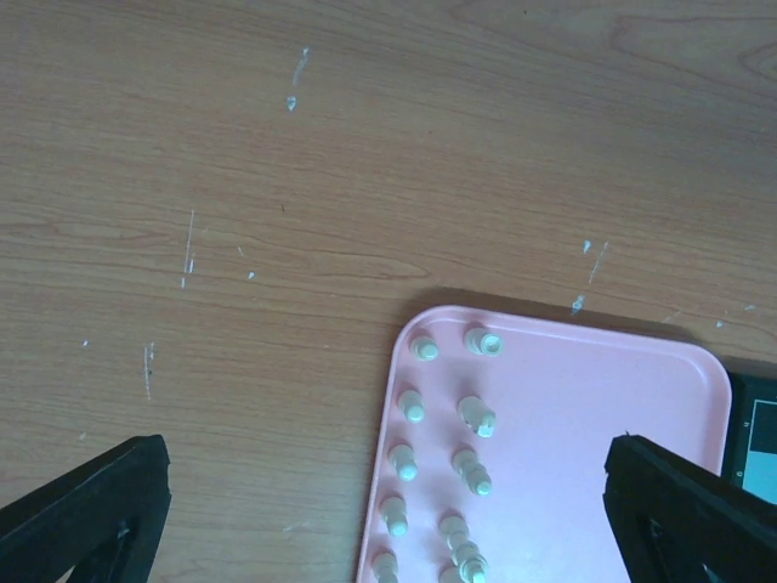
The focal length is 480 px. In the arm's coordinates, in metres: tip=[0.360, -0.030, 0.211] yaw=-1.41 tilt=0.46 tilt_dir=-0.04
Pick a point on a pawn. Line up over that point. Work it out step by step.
Pawn: at (401, 456)
Spot straight below the gripper: (355, 355)
Error right in the image ≈ 0.027 m
Error up in the image ≈ -0.058 m
Image right, in the arm's axes = (cos(yaw), sin(yaw)) = (cos(-1.41), sin(-1.41)) = (0.160, -0.987)
Image up, in the arm's axes = (-sin(yaw), cos(yaw)) = (0.987, 0.160)
Move = error right × image right + error up × image up = 0.027 × (0.160, -0.987) + (-0.058) × (0.987, 0.160) = (-0.053, -0.036) m
New position = tip + move = (0.360, -0.030) + (-0.053, -0.036) = (0.307, -0.066) m
Length of the move = √((-0.053)² + (-0.036)²) = 0.064 m
Lined up to begin with (within 0.02 m)? 0.064 ≥ 0.02, so no
